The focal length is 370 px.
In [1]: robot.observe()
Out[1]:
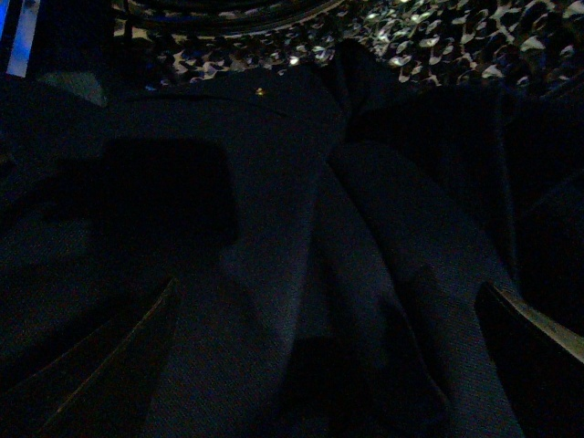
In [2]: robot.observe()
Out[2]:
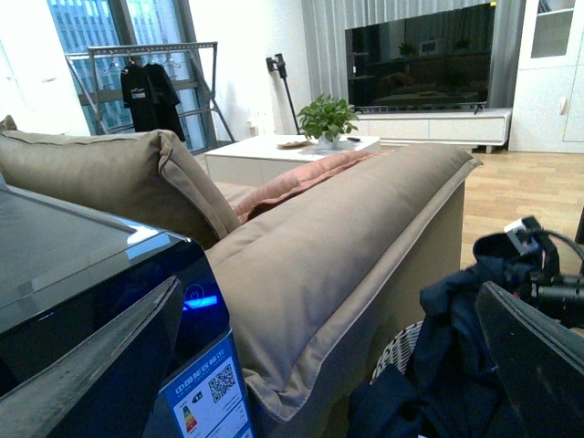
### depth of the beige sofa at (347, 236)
59.5 centimeters

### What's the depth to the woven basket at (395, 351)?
74.7 centimeters

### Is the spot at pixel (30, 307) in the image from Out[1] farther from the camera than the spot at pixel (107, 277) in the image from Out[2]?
no

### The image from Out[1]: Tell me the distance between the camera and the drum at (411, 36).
38.2 centimeters

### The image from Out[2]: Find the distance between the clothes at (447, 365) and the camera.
45.4 centimeters

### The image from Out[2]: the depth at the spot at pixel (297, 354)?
44.1 centimeters

